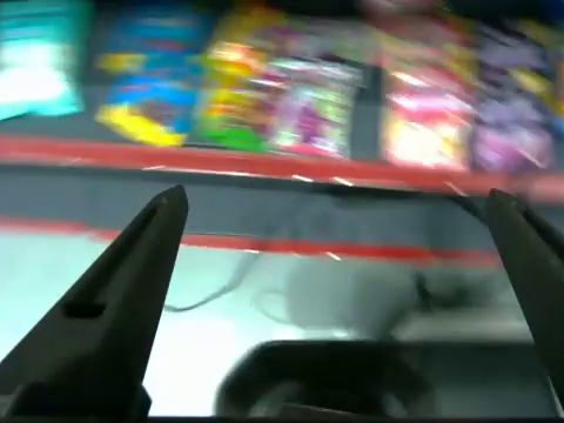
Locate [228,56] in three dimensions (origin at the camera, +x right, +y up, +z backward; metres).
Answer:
(-0.079, 0.231, -0.596)

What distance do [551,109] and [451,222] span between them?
0.414 metres

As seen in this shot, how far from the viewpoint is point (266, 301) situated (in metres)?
1.000

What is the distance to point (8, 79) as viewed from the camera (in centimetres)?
60.3

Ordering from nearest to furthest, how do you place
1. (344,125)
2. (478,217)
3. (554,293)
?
1. (554,293)
2. (344,125)
3. (478,217)

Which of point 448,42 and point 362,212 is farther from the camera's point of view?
point 362,212

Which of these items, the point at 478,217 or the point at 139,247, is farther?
the point at 478,217

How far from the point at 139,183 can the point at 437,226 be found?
73.8 cm

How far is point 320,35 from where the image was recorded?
2.009 ft

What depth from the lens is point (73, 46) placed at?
0.618m

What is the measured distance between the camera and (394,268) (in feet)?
3.308

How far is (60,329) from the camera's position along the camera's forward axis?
0.082 meters

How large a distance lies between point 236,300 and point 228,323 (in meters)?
0.061

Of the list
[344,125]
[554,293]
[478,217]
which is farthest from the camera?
[478,217]

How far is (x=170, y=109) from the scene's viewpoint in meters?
0.574

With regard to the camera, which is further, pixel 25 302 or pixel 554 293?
pixel 25 302

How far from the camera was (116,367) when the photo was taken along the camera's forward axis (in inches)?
3.33

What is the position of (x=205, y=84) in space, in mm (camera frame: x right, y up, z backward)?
(-112, 188, -590)

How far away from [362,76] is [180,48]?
0.277 m

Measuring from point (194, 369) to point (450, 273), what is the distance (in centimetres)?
70.0

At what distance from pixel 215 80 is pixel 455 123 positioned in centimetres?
35.7

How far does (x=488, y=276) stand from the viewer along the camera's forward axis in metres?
0.997

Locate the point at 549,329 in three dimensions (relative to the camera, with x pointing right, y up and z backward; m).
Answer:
(0.067, -0.029, -0.092)
